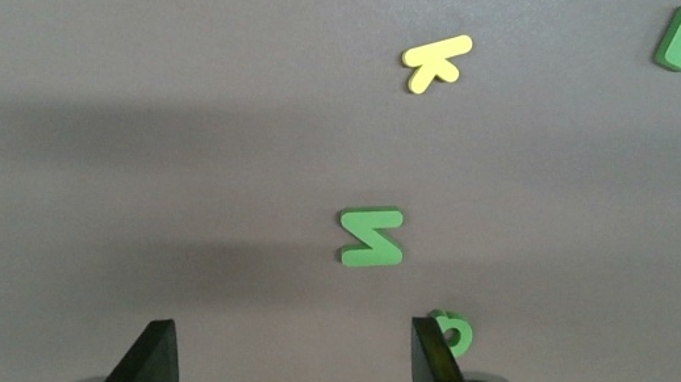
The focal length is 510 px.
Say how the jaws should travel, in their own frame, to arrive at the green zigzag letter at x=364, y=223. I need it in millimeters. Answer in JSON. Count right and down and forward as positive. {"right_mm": 31, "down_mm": -11, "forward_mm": 97}
